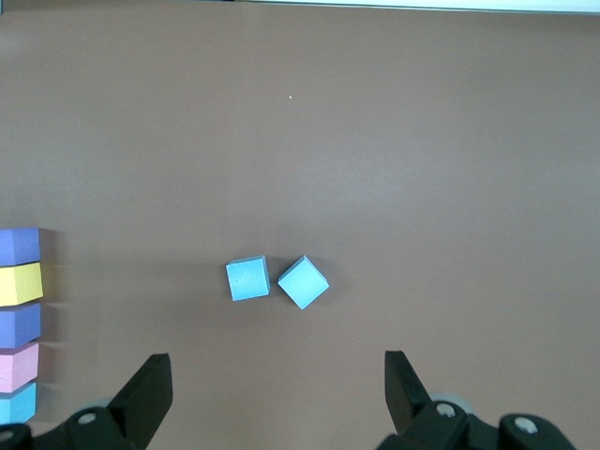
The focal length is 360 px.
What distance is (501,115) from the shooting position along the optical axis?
633mm

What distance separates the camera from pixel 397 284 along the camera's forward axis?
0.647 meters

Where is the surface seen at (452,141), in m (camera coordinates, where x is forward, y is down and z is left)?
(0.635, -0.150, -0.264)

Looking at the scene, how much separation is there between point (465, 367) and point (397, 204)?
32.1cm

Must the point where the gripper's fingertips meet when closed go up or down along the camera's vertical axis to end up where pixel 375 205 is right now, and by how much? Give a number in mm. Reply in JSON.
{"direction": "up", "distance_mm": 96}

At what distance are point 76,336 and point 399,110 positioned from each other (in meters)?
0.707

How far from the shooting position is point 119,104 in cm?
63.4

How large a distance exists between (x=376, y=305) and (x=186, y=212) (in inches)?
14.84

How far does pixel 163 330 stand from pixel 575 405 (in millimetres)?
760

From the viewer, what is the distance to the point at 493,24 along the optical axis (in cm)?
62.5

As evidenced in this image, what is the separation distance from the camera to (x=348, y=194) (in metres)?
0.640

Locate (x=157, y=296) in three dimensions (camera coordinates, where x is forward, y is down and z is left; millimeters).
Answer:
(649, 126, 259)

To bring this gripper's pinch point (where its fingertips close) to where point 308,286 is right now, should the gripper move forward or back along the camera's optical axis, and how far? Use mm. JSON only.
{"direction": "forward", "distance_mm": 435}

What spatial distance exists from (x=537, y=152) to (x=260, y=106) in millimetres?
496

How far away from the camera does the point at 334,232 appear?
25.34 inches

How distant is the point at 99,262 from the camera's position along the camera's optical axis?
2.123 ft

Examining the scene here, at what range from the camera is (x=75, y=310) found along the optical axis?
2.137 ft

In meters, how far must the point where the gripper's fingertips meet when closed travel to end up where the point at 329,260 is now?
0.486

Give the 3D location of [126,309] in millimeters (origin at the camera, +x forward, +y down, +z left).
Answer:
(651, 151, 318)

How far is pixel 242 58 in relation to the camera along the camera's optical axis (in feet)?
2.064

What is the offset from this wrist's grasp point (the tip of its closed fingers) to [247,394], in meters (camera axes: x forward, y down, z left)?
(0.493, 0.246, 0.090)

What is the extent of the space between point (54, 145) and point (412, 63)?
0.646 meters
